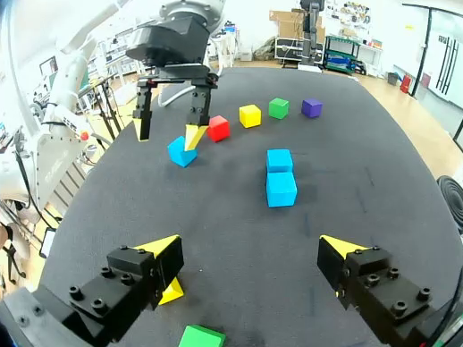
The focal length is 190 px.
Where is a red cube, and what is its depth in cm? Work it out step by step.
Pixel: (218, 128)
Edges: (218, 115), (218, 141)
Apparent size = 141 − 115 = 26 px
True size ≈ 4.5 cm
Distance = focal length × true size / apparent size = 190 × 4.5 / 26 = 32.9 cm
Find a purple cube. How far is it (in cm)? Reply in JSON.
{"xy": [312, 107], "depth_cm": 35.6}
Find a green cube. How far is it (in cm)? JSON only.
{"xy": [278, 107], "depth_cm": 35.0}
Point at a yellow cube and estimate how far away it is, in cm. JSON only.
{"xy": [250, 114], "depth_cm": 32.6}
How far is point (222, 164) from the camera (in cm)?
27.4
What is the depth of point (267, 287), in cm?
15.8
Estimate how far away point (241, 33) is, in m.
3.242
